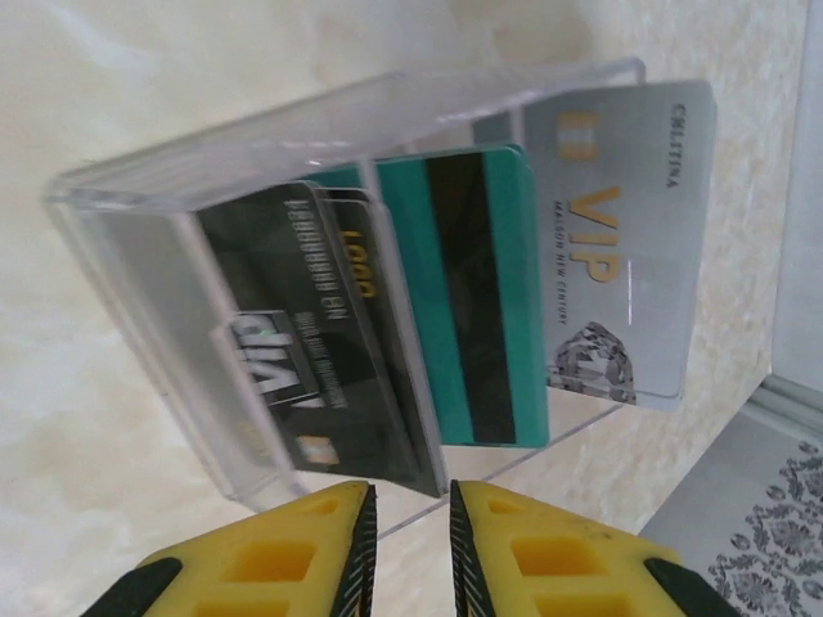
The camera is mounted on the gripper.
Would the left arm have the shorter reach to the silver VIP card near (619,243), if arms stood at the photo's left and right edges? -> No.
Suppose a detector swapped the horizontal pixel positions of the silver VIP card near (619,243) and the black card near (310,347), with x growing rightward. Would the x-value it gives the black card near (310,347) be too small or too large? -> Too large.
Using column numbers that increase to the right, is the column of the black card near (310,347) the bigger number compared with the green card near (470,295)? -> No.
